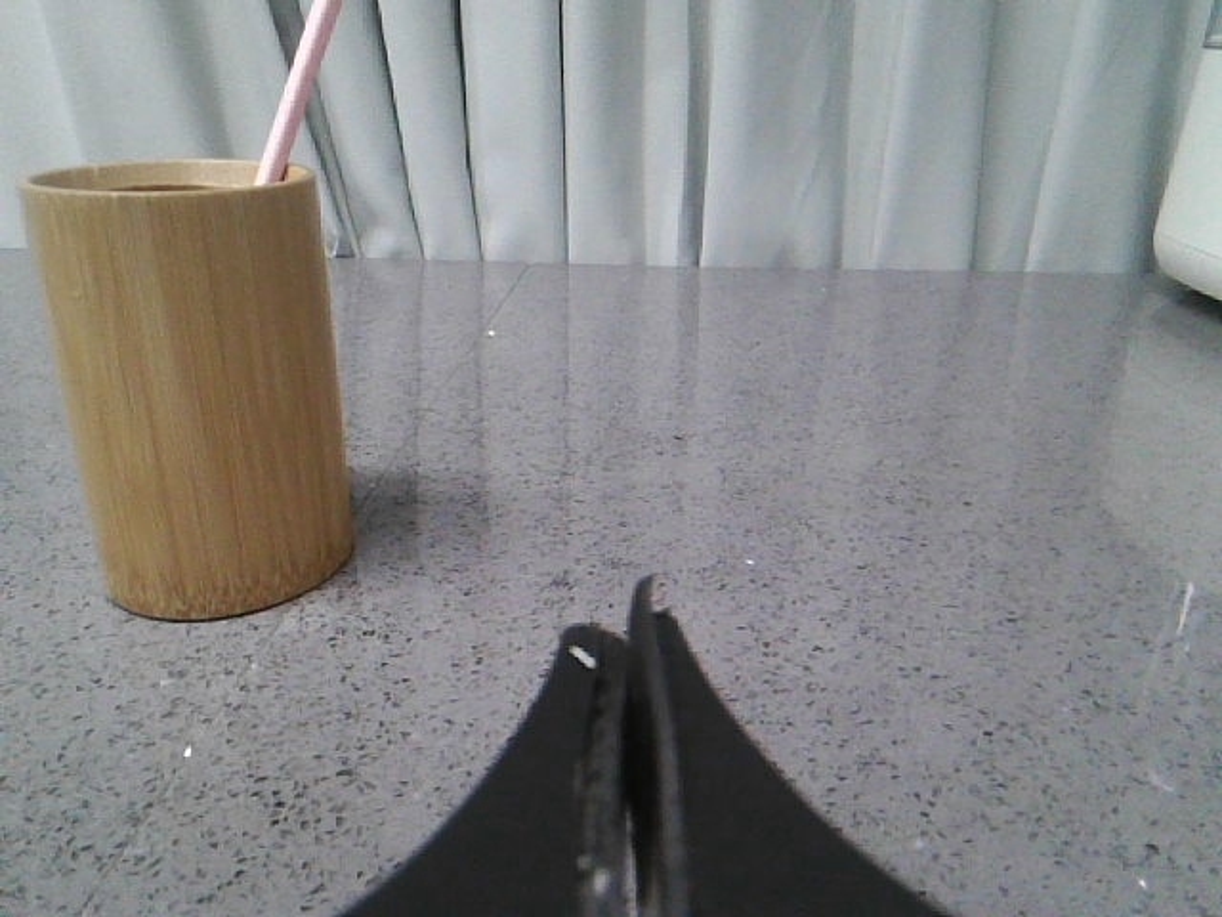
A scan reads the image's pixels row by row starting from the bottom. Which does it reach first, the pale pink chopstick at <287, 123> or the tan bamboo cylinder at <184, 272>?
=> The tan bamboo cylinder.
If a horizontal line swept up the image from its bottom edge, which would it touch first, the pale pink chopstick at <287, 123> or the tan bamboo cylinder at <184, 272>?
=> The tan bamboo cylinder.
